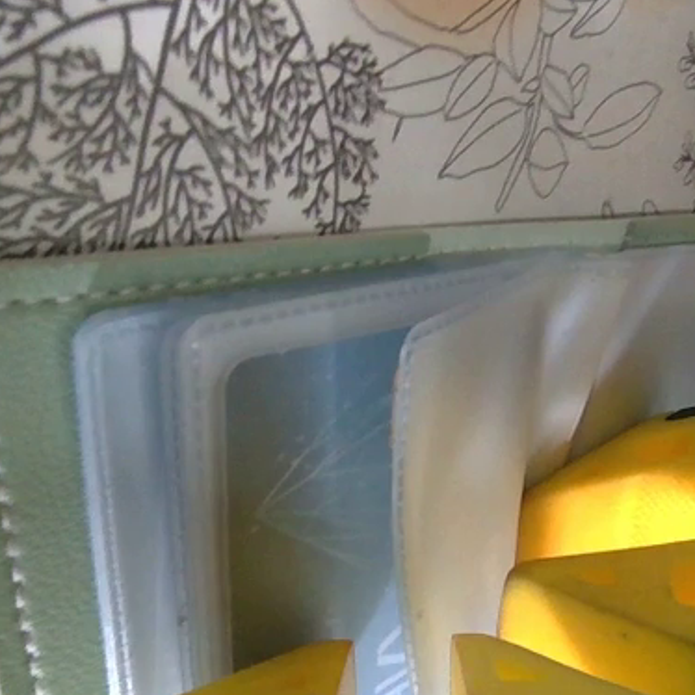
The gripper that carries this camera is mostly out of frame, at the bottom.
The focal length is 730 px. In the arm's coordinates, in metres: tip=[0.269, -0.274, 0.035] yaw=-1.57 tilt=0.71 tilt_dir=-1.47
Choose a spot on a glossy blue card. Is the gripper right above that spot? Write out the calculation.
Glossy blue card: at (311, 498)
Where the gripper would land: (356, 634)
Error right in the picture ~ -0.006 m
Error up in the picture ~ 0.023 m
Picture right, in the arm's axes = (cos(yaw), sin(yaw)) = (cos(-1.57), sin(-1.57)) = (0.001, -1.000)
Picture up, in the arm's axes = (-sin(yaw), cos(yaw)) = (1.000, 0.001)
Move = error right * picture right + error up * picture up = -0.006 * (0.001, -1.000) + 0.023 * (1.000, 0.001) = (0.023, 0.006) m
New position = tip + move = (0.269, -0.274) + (0.023, 0.006) = (0.292, -0.268) m
Distance to move = sqrt(0.023**2 + 0.006**2) = 0.024 m
Lined up (within 0.02 m)? 0.024 >= 0.02, so no
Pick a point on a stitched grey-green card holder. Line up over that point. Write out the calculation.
Stitched grey-green card holder: at (13, 519)
Where the gripper would land: (356, 634)
Error right in the picture ~ -0.037 m
Error up in the picture ~ 0.029 m
Picture right, in the arm's axes = (cos(yaw), sin(yaw)) = (cos(-1.57), sin(-1.57)) = (0.001, -1.000)
Picture up, in the arm's axes = (-sin(yaw), cos(yaw)) = (1.000, 0.001)
Move = error right * picture right + error up * picture up = -0.037 * (0.001, -1.000) + 0.029 * (1.000, 0.001) = (0.029, 0.037) m
New position = tip + move = (0.269, -0.274) + (0.029, 0.037) = (0.298, -0.237) m
Distance to move = sqrt(0.029**2 + 0.037**2) = 0.047 m
Lined up before the move (within 0.02 m)? 0.047 >= 0.02, so no
